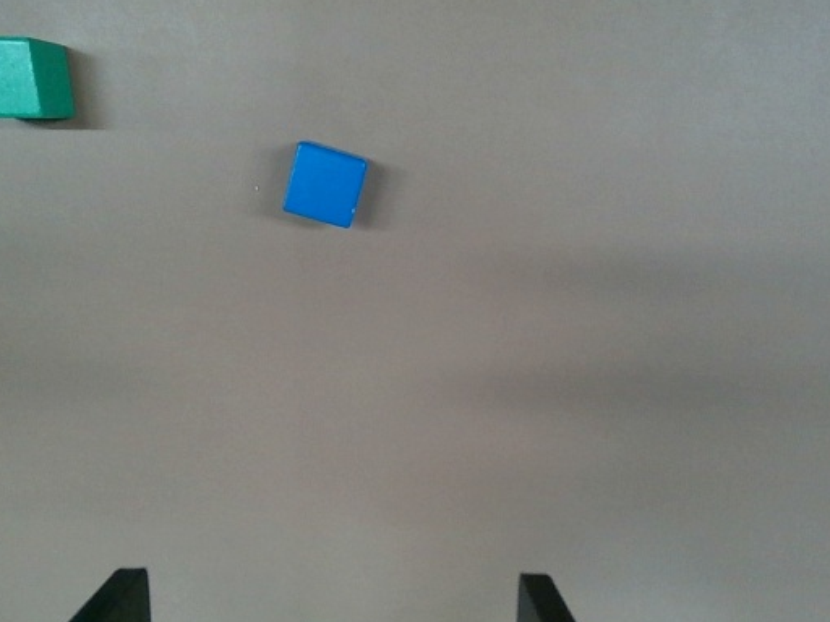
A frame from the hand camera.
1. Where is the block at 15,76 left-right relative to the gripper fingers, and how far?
That's 229 millimetres left.
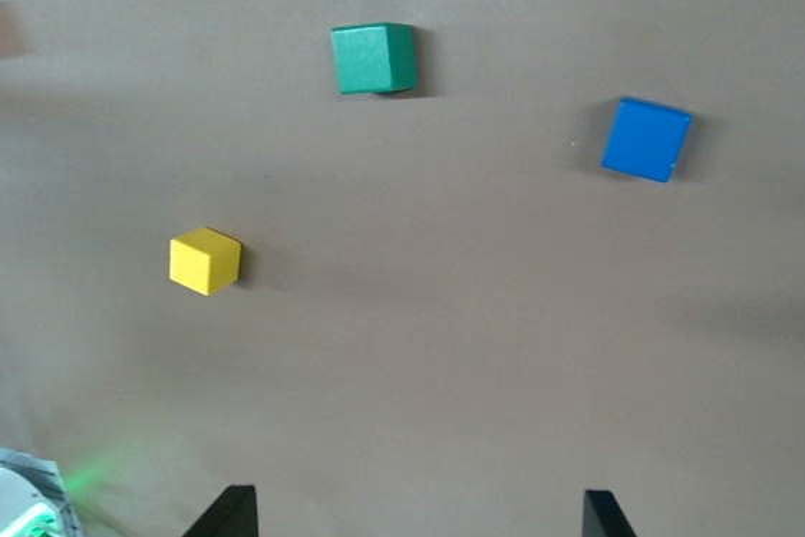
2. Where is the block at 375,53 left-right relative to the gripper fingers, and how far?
That's 54 millimetres left.
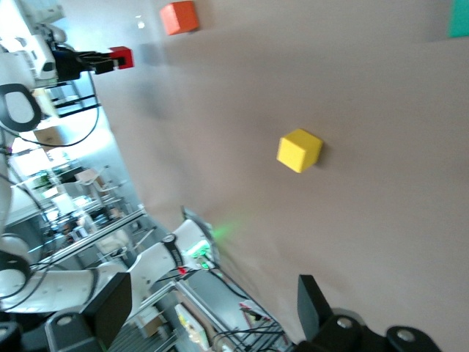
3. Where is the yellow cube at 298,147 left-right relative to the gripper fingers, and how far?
That's 114 millimetres right.
